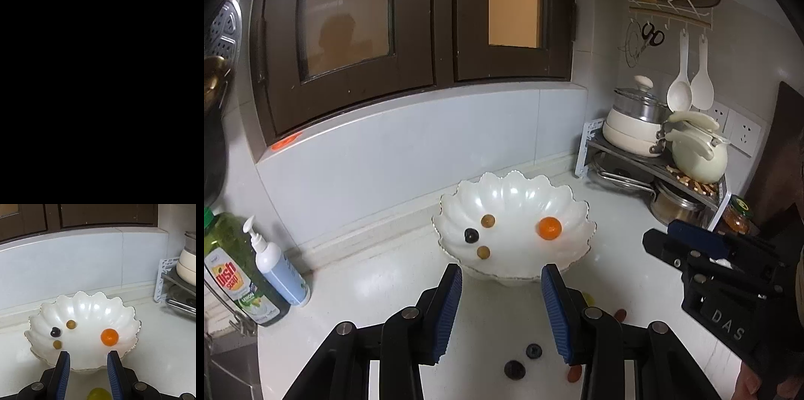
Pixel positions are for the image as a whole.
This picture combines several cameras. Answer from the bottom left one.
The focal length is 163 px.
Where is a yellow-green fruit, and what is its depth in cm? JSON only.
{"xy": [98, 399], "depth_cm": 26.1}
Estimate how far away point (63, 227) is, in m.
0.45
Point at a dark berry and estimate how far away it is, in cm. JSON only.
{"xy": [55, 332], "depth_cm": 43.3}
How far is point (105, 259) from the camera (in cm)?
48.5
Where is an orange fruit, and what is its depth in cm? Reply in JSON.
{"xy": [109, 336], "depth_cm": 39.4}
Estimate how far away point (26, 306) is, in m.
0.50
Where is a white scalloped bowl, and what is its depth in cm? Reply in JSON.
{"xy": [86, 305], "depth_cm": 50.4}
